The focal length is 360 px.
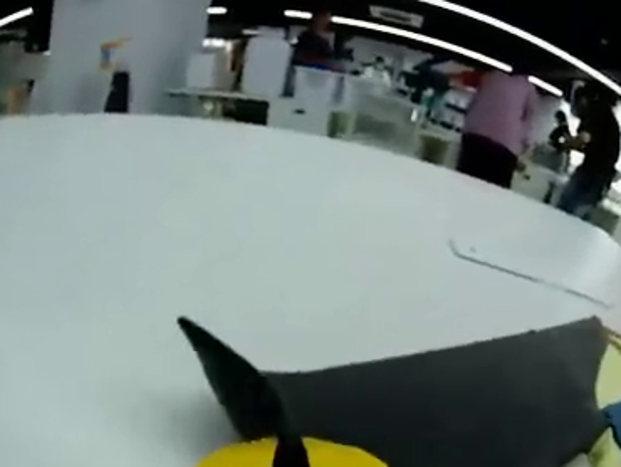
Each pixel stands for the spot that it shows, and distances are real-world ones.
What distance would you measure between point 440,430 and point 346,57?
13.650 feet

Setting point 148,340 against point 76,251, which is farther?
point 76,251

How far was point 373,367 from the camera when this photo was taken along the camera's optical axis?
0.212 metres

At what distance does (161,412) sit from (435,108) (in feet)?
20.412

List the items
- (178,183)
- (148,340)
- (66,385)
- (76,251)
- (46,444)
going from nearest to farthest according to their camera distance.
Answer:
(46,444) < (66,385) < (148,340) < (76,251) < (178,183)

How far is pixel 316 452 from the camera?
0.302 ft

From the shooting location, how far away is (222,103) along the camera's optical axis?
9.493 feet

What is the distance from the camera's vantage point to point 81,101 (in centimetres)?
121.7

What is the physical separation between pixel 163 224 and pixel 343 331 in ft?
0.720

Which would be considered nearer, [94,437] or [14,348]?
[94,437]

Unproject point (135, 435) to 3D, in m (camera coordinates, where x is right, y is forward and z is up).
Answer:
(-0.088, 0.141, -0.098)

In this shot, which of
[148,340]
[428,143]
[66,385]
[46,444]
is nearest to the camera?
[46,444]

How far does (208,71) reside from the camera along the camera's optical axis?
2.220m

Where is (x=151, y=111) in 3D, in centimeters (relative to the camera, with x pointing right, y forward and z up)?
(-117.8, 242.8, 96.9)

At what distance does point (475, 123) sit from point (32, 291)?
224.3cm

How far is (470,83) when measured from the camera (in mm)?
5438

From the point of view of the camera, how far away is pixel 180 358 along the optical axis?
19.7 centimetres

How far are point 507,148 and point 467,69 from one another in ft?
15.141

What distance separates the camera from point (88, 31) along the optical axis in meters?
1.985

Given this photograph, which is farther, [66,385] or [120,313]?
[120,313]

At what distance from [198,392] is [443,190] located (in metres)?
0.650

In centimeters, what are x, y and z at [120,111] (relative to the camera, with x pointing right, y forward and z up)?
(-129.5, 214.1, 90.0)

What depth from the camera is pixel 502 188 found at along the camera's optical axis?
0.918 m
